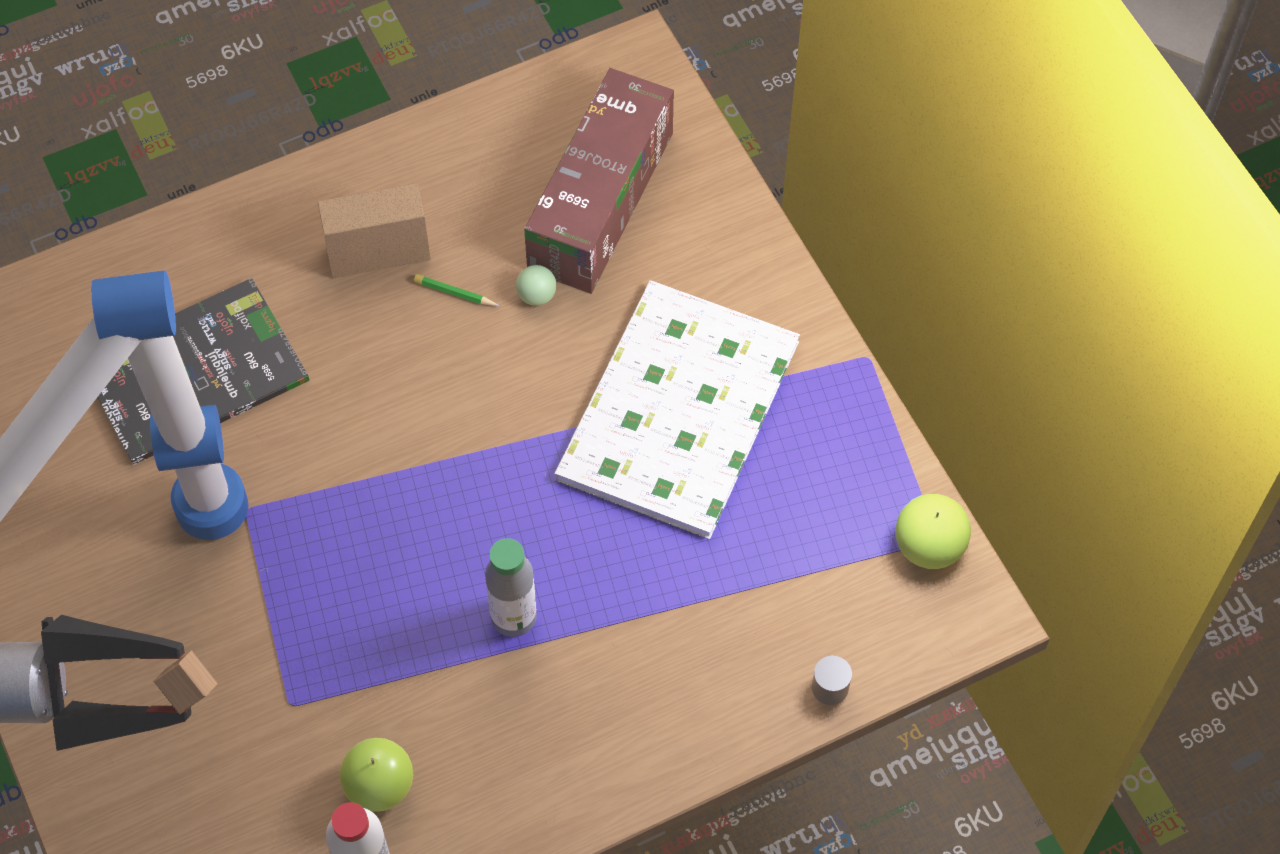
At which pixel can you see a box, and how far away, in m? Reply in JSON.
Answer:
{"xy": [374, 230], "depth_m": 2.283}

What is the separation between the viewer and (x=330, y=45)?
3600mm

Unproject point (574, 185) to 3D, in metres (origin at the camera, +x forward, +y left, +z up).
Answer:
(2.301, 0.064, 0.237)

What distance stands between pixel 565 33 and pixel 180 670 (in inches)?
77.25

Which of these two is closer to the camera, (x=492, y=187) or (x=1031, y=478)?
(x=492, y=187)

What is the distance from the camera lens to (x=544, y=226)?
2.28 metres

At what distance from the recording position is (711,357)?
2.28 m

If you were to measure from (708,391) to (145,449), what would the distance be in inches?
21.29

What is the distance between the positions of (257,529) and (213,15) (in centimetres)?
162.3

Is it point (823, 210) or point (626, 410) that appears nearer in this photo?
point (626, 410)

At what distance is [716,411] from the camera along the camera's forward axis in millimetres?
2253

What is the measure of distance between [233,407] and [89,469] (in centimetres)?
14.8

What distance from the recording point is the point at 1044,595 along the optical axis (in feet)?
8.83

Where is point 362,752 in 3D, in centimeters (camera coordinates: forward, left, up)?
(204.8, 24.2, -28.4)

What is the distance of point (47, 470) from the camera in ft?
7.35

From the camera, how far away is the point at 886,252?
2718 millimetres

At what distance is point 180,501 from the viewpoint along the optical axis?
2.18 m

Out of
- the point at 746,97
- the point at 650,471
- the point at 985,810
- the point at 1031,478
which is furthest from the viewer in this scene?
the point at 746,97

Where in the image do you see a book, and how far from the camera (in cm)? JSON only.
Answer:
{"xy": [678, 409], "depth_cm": 225.4}
